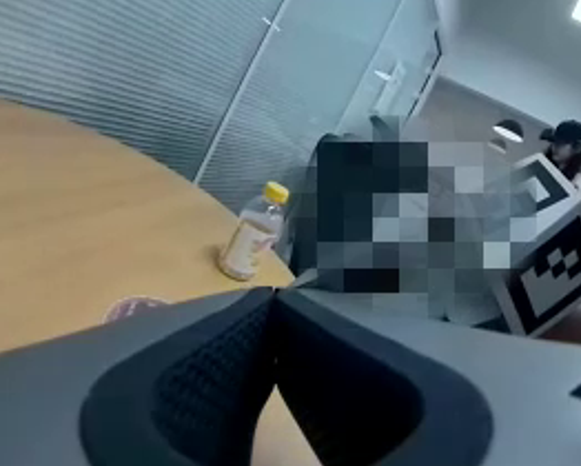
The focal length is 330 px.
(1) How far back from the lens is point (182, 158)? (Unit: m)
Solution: approximately 1.29 m
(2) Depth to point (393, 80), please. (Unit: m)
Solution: approximately 2.69 m
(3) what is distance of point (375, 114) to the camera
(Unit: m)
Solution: approximately 2.78 m
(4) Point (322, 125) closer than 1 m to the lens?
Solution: no
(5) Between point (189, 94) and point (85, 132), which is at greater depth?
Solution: point (189, 94)
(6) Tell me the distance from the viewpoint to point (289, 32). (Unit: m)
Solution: approximately 1.28 m
